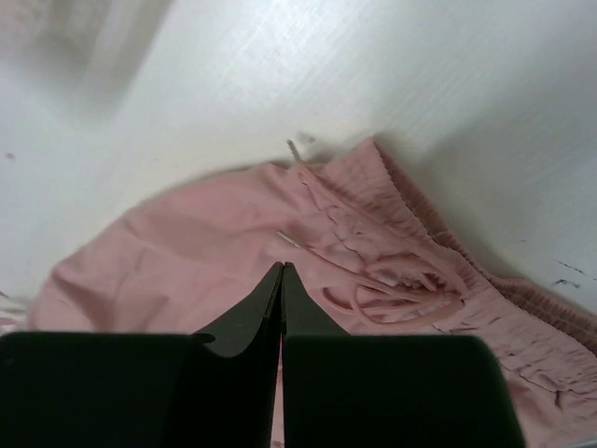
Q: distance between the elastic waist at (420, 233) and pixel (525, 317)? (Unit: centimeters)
9.0 cm
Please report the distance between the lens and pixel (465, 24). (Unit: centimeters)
17.1 cm
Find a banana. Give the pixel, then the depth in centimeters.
I don't see any banana in this image.
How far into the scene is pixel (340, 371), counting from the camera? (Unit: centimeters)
3.1 cm
